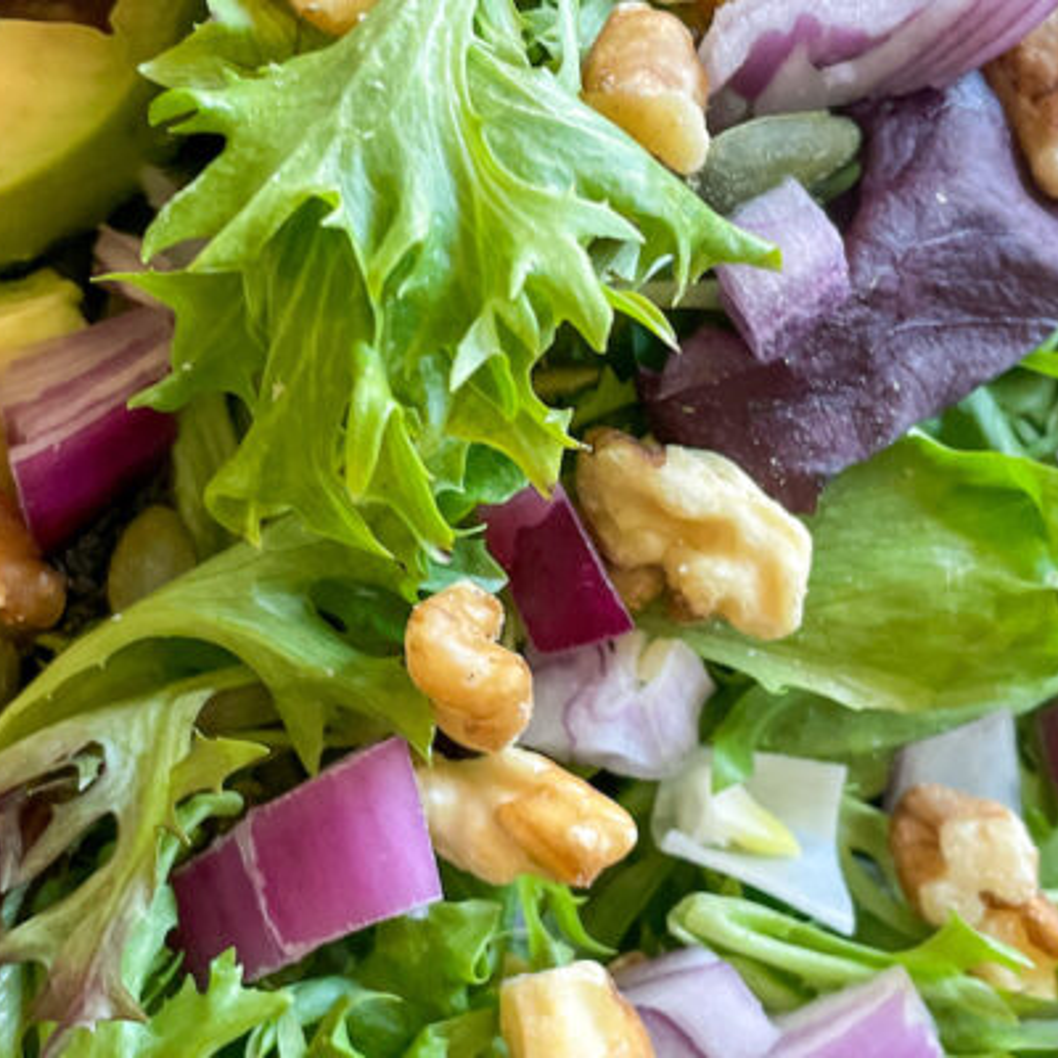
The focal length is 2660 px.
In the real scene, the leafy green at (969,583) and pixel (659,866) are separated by 0.040 meters, point to point.
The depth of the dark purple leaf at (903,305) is 0.255 meters.
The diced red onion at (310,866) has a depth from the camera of 0.234 meters.
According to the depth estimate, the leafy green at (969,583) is 0.253 meters from the camera.
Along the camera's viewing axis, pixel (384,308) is 0.217 meters out.
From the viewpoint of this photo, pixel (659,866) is 0.259 meters away.
